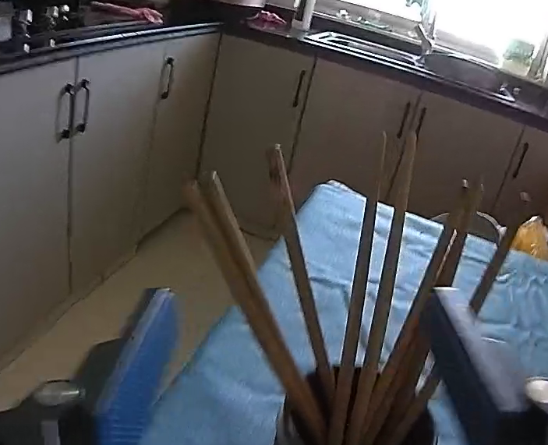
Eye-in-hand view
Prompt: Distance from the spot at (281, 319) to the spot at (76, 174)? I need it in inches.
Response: about 34.7 in

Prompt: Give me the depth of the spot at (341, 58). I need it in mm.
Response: about 1510 mm

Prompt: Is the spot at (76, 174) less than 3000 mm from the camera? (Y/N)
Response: Y

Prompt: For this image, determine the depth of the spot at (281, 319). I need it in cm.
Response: about 43.0 cm

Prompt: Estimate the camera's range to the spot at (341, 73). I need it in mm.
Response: about 1531 mm

